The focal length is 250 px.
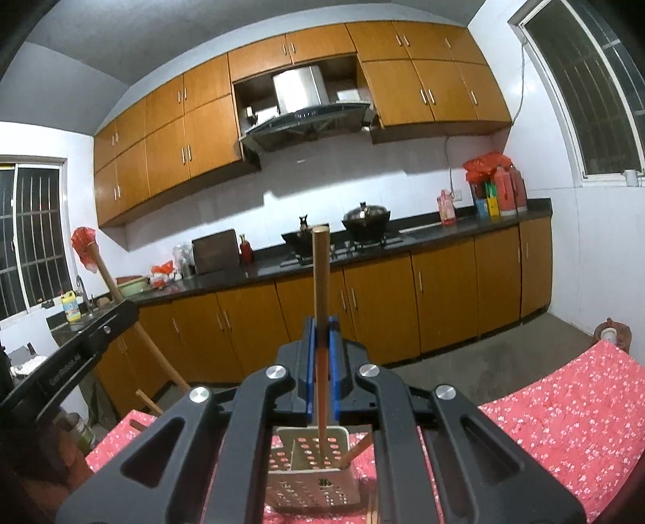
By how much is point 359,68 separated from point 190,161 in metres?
1.355

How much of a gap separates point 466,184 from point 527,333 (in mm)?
1245

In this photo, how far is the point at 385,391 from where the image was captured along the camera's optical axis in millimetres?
68

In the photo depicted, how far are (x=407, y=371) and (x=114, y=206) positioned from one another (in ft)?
8.530

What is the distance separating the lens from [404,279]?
4.256ft

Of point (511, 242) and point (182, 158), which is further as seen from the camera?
point (182, 158)

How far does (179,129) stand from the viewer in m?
1.402

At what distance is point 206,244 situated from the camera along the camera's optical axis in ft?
6.125

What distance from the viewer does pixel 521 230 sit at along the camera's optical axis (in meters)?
1.191

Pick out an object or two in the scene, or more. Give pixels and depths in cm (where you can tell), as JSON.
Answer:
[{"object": "red-clothed table", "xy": [564, 423]}, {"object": "perforated holder", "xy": [315, 476], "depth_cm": 17.2}]

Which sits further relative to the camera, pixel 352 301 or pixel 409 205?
pixel 409 205

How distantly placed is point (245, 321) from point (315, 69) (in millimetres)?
1743

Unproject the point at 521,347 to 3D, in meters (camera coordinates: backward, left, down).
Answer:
(-1.120, -1.262, 0.537)

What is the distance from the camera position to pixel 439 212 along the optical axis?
1748mm

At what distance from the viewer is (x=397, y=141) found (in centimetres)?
169.6

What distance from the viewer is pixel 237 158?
1.429 m

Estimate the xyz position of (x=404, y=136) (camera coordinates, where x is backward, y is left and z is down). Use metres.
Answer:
(-1.585, -0.607, -0.931)
